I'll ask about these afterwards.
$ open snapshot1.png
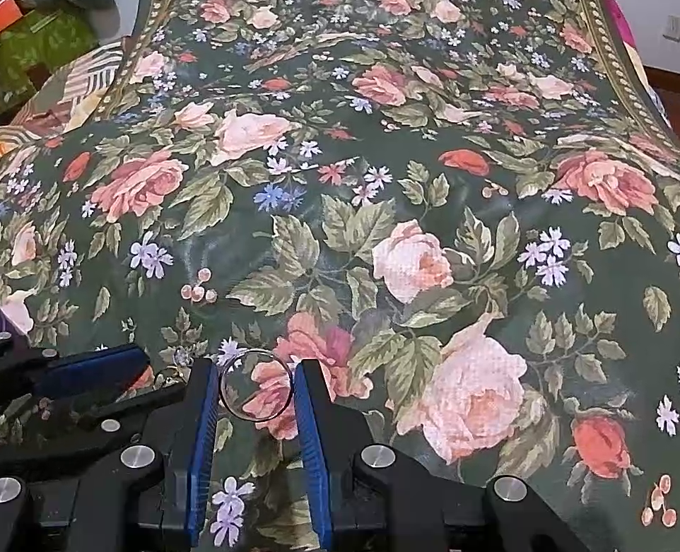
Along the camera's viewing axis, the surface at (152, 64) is 49cm out.
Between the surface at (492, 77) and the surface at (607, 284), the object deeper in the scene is the surface at (492, 77).
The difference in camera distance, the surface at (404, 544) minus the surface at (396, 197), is -14cm.
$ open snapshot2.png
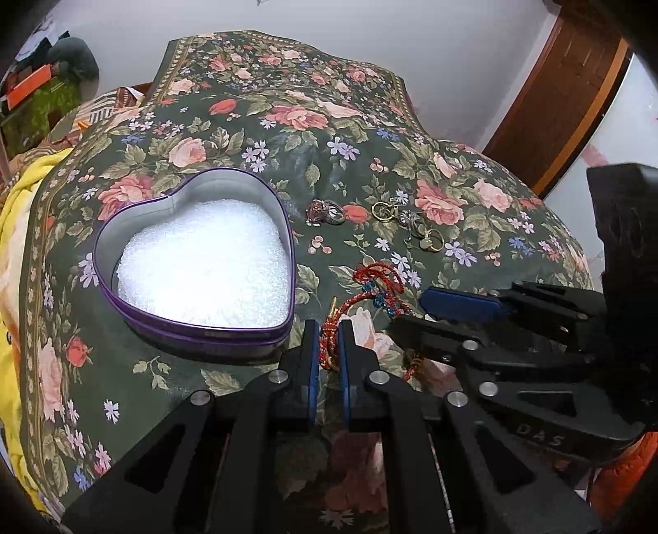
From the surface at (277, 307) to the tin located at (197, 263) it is 4cm.
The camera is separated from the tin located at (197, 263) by 10cm.
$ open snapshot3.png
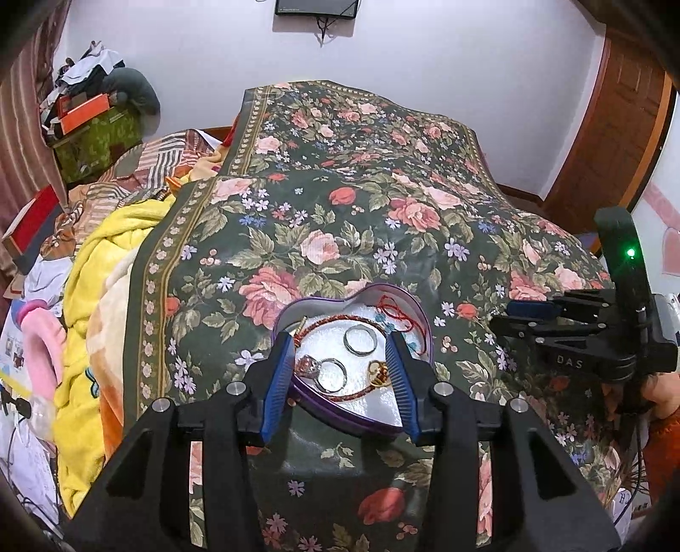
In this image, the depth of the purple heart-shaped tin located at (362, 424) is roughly 12cm.
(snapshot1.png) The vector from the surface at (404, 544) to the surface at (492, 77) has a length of 50cm.
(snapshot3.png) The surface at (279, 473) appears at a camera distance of 11cm.
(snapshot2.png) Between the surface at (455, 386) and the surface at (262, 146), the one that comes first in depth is the surface at (455, 386).
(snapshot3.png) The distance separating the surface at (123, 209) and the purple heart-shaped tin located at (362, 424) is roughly 42cm.
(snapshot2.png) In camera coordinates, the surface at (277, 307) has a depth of 9cm.
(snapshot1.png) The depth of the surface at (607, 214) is 16cm.
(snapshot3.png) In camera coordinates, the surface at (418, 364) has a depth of 9cm.
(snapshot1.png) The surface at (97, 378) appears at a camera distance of 17cm.
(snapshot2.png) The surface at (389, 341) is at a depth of 13cm.
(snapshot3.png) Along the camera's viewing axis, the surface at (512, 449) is 5cm out.
